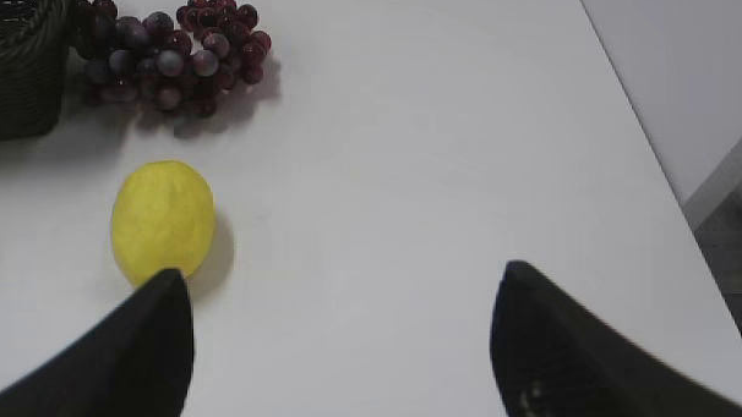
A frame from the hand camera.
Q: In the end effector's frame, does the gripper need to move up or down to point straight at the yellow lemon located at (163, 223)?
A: Shift down.
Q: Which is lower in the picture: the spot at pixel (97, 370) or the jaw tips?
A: In the picture, the spot at pixel (97, 370) appears lower than the jaw tips.
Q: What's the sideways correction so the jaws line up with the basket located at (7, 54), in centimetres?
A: Probably 20.0 centimetres left.
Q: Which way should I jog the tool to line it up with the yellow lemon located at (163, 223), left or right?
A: Confirmed: left.
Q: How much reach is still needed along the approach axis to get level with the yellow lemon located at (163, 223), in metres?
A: 0.214 metres forward.
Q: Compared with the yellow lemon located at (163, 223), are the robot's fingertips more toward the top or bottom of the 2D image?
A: The robot's fingertips are closer to the bottom edge than the yellow lemon located at (163, 223).
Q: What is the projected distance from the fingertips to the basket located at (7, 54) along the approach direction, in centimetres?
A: Looks like 27.4 centimetres.
